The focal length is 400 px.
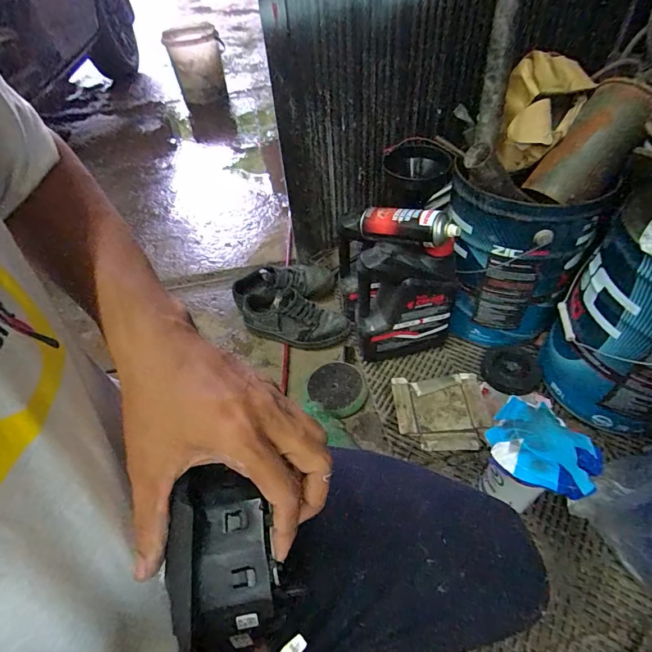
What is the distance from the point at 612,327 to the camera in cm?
63.8

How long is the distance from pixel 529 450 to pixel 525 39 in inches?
42.28

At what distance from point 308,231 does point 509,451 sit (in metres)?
0.80

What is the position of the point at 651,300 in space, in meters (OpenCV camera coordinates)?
(0.463, -0.036, 0.572)

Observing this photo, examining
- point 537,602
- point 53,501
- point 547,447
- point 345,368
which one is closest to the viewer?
point 53,501

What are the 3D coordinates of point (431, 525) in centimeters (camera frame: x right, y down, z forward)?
(9.8, 18.6, 37.3)

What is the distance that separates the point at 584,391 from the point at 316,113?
80.0 cm

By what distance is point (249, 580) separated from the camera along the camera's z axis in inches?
9.74

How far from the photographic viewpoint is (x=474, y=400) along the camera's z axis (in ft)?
2.76

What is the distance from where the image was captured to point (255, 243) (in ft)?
4.39

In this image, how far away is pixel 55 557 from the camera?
0.21 meters

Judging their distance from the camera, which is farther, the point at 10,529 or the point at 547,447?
the point at 547,447

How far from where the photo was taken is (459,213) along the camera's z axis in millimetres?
764

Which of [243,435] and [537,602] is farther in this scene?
[537,602]

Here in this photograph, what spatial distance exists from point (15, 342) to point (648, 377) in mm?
810

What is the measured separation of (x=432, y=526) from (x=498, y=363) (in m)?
0.59

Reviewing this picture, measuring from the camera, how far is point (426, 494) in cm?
39.8

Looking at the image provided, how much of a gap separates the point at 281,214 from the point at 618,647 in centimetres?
133.4

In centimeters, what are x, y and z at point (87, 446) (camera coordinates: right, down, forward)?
(-13.7, 6.9, 23.1)

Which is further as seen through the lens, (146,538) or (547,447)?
(547,447)

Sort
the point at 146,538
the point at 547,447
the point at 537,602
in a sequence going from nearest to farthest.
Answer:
1. the point at 146,538
2. the point at 537,602
3. the point at 547,447

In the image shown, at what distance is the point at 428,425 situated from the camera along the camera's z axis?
811mm

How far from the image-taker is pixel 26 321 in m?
0.21
